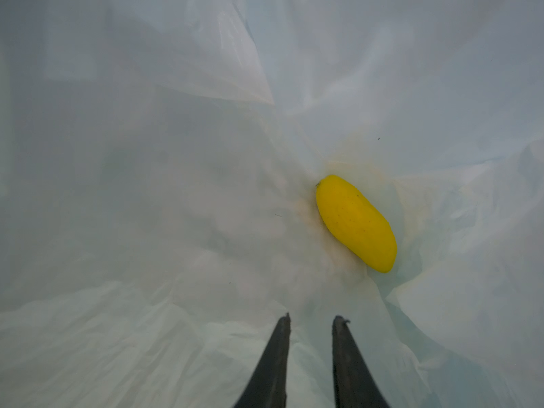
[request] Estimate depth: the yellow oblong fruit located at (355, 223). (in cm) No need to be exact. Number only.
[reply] 23
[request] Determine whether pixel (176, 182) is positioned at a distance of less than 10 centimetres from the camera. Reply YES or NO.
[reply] NO
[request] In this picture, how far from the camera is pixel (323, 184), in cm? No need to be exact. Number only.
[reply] 25
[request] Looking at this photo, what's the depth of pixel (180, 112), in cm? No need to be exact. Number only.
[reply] 24
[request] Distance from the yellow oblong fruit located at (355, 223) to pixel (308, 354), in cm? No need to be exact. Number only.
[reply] 13
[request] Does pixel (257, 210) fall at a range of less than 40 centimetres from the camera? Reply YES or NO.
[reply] YES
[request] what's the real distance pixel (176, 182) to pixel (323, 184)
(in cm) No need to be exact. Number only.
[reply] 15
